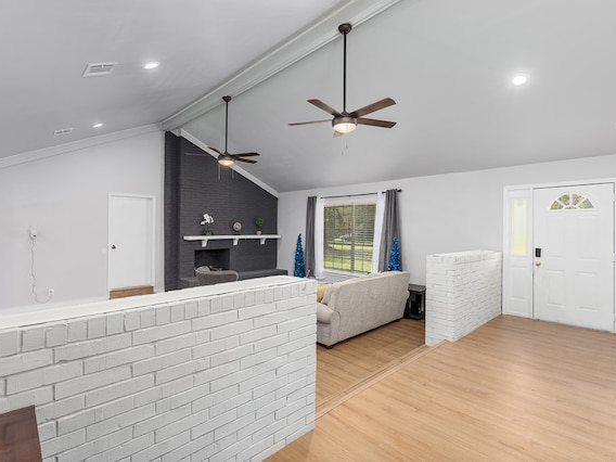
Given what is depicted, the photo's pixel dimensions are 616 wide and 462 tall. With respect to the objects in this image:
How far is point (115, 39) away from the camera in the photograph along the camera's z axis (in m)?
2.52

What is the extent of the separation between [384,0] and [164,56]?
2.11m

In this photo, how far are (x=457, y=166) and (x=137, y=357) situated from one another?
17.8 ft

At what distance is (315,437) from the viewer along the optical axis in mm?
2160

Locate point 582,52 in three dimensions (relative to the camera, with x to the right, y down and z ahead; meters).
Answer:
(2.53, -1.64, 2.99)

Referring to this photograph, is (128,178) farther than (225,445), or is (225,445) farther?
(128,178)

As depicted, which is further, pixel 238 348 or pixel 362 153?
pixel 362 153

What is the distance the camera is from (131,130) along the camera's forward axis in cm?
656

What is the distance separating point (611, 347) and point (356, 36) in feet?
15.1

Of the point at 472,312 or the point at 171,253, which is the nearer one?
the point at 472,312

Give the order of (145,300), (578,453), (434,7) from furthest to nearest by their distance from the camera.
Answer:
1. (434,7)
2. (578,453)
3. (145,300)

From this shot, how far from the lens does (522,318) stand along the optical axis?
498 centimetres

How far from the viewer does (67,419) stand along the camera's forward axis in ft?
4.23

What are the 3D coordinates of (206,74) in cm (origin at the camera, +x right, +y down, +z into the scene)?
(-125, -193, 410)

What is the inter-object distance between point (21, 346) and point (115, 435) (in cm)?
55

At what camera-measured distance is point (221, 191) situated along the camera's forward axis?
310 inches

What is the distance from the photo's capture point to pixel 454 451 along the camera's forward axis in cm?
205

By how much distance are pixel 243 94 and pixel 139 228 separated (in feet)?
12.0

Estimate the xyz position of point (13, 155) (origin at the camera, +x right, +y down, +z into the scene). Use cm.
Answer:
(-466, -120, 533)

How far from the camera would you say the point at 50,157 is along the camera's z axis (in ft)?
18.9

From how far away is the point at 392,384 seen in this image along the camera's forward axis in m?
2.90

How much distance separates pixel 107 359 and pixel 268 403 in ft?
3.19

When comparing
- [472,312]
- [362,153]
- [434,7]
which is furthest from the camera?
[362,153]
